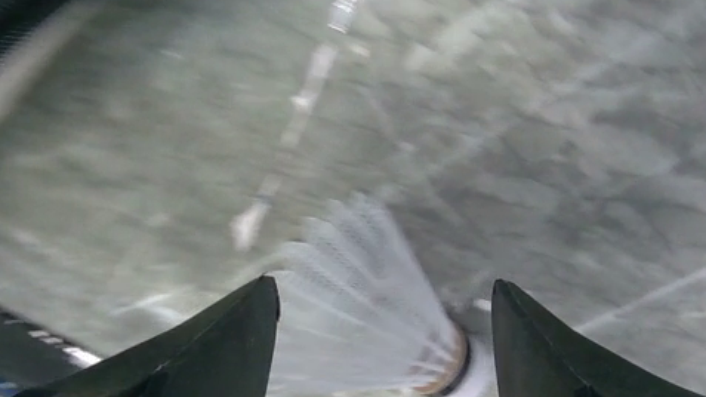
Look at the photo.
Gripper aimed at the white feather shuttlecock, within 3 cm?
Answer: nope
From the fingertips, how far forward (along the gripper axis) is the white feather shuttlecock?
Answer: 2.7 cm
